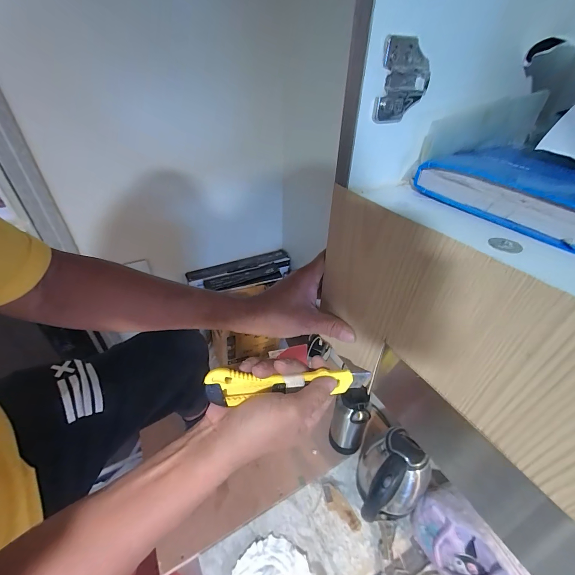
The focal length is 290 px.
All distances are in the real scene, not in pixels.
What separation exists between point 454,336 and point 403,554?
74.5cm

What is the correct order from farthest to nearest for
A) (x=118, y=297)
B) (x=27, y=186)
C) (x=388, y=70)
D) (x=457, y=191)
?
(x=27, y=186)
(x=118, y=297)
(x=457, y=191)
(x=388, y=70)

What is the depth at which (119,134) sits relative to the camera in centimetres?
88.9

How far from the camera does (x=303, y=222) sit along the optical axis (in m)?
1.11

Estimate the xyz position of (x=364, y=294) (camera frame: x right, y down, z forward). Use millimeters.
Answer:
(77, 7, 289)

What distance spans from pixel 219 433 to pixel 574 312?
245 millimetres

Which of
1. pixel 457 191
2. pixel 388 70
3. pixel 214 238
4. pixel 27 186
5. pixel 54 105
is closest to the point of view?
pixel 388 70

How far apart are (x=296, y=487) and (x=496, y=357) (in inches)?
29.87

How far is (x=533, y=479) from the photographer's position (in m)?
0.18

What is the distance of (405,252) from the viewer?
22.4cm

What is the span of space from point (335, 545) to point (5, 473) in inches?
26.70

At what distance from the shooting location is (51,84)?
0.78 m

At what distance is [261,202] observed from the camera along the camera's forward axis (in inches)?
42.30

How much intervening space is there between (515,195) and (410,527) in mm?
809

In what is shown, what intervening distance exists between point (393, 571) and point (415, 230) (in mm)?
806

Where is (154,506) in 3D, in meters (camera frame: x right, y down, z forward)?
(-0.103, 0.170, 0.223)

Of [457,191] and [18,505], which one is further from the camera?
[18,505]

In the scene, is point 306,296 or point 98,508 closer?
point 98,508

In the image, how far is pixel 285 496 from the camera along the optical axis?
2.426 ft

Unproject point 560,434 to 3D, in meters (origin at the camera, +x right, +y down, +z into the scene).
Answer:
(0.152, 0.082, 0.161)

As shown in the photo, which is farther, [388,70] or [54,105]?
[54,105]

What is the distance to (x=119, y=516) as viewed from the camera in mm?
221

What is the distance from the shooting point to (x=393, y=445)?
2.071 ft
